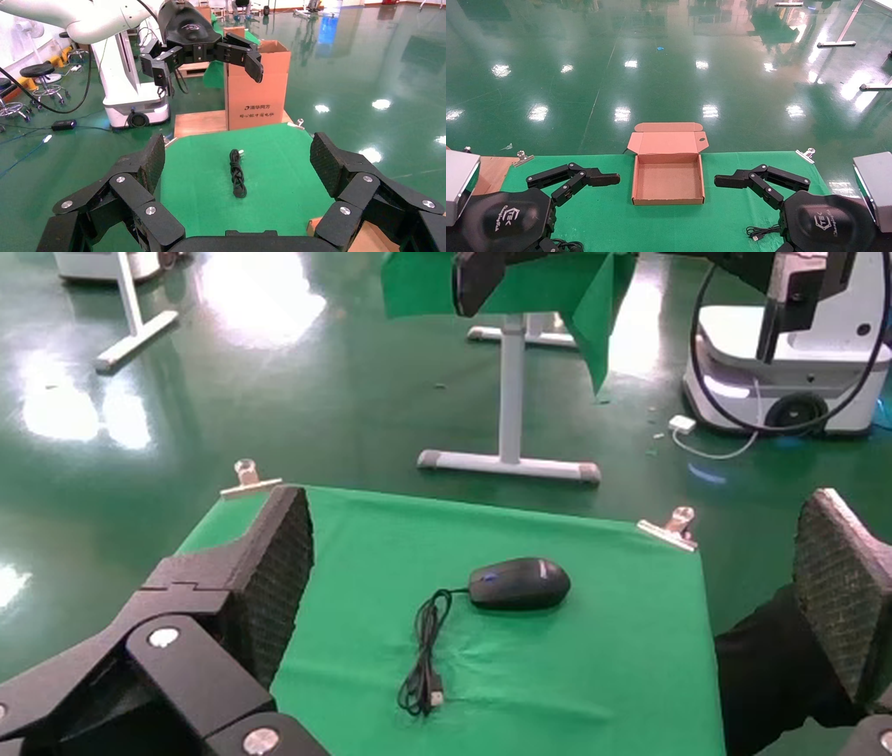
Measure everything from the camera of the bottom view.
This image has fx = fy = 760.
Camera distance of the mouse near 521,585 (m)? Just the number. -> 0.79
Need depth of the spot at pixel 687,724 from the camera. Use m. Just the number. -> 0.68
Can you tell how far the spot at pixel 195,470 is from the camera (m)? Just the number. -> 2.49
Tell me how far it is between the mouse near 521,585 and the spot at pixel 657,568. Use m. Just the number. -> 0.17
